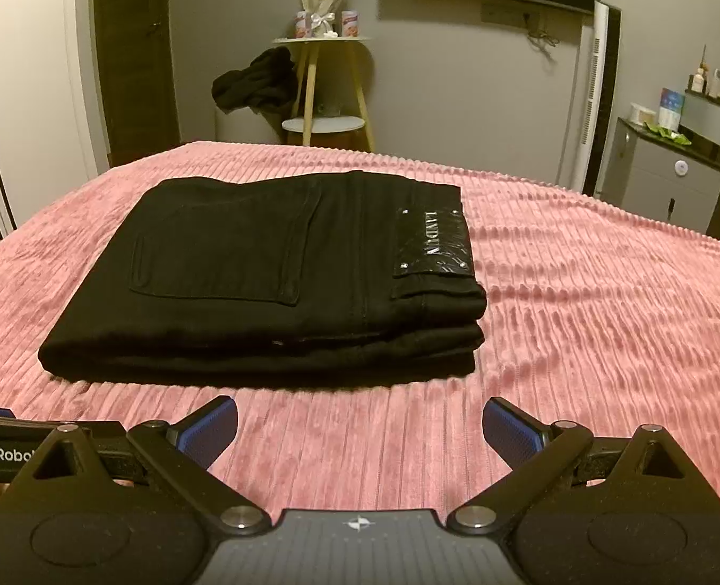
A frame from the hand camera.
How far are point (477, 330) and point (183, 22) from each other? Report lengths in centimeters.
~267.2 cm.

Please tell me the depth of point (477, 330) as seen from the camera. Report lengths in centimeters.
~24.0 cm.

What's nearer the camera in this picture, point (183, 68) or point (65, 343)?
Point (65, 343).

How much is the distance from point (375, 211) to point (118, 37)? Report lengths in centimeters.
~300.2 cm.

